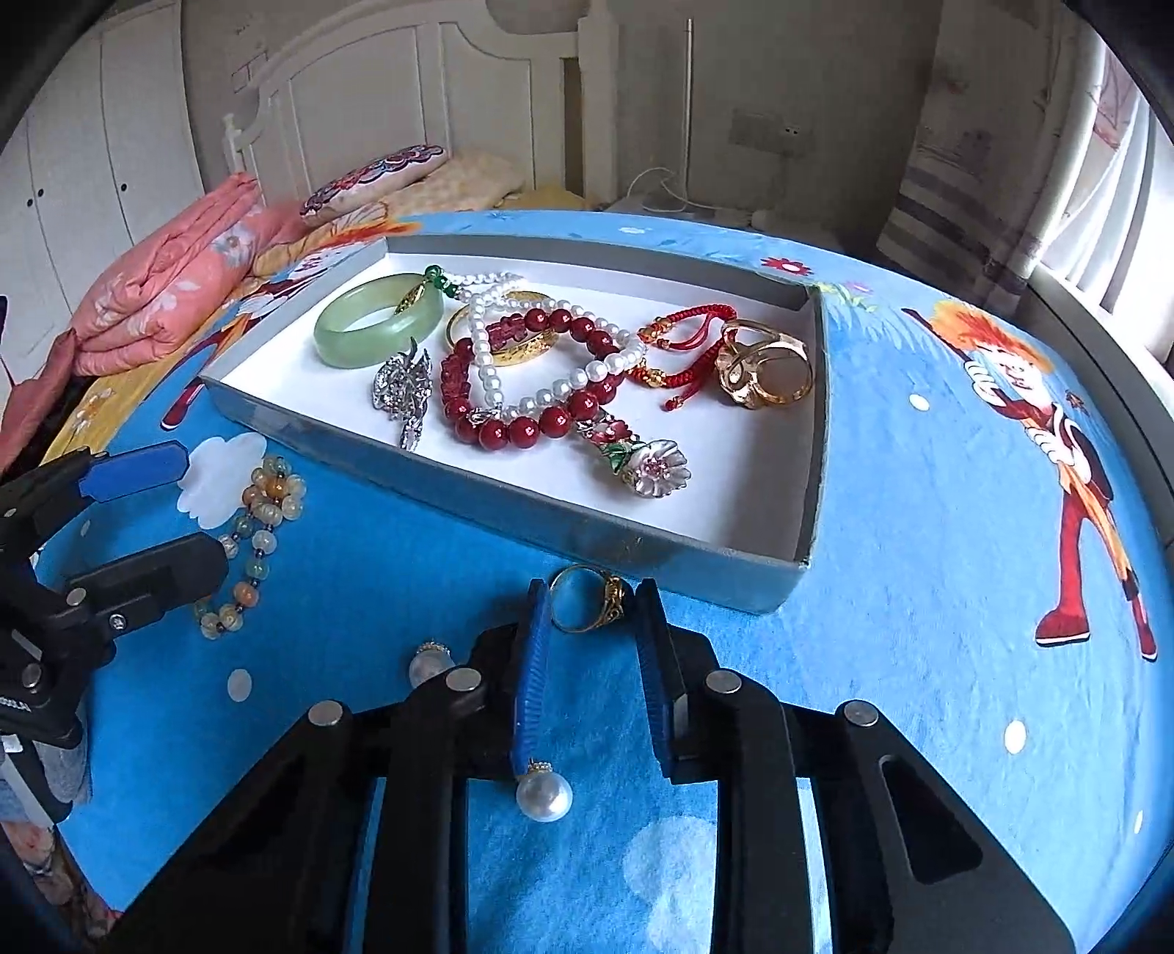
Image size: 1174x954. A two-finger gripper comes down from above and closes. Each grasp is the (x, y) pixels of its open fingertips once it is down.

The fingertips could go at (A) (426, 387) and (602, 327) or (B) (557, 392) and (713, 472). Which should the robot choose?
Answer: B

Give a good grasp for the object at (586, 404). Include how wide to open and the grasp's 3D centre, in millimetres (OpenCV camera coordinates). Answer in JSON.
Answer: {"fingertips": [[544, 379], [616, 317]], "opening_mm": 61, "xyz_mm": [-3, -66, 206]}

